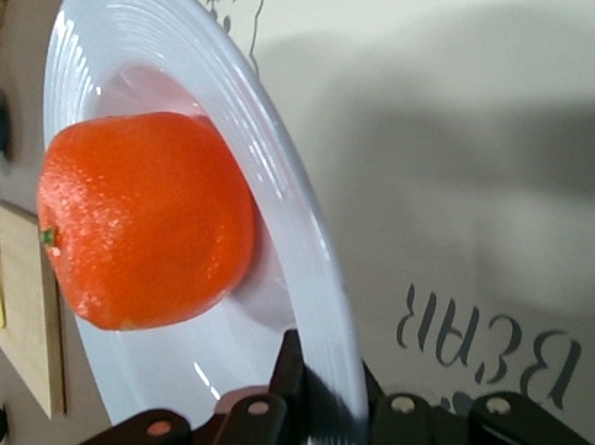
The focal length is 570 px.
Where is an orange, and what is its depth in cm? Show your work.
Position in the image: (144, 217)
Opposite edges: (136, 116), (161, 327)
Span in the image = √((161 − 136)² + (327 − 116)²) = 212 px
Physical span ≈ 6.7 cm
Depth = focal length × physical span / span in the image = 570 × 6.7 / 212 = 18.0 cm
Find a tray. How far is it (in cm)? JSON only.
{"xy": [594, 80], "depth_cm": 17.8}
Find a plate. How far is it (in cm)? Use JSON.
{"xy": [207, 102], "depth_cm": 13.6}
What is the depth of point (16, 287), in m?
0.776
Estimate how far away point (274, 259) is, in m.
0.187
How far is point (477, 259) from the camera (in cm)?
21.4
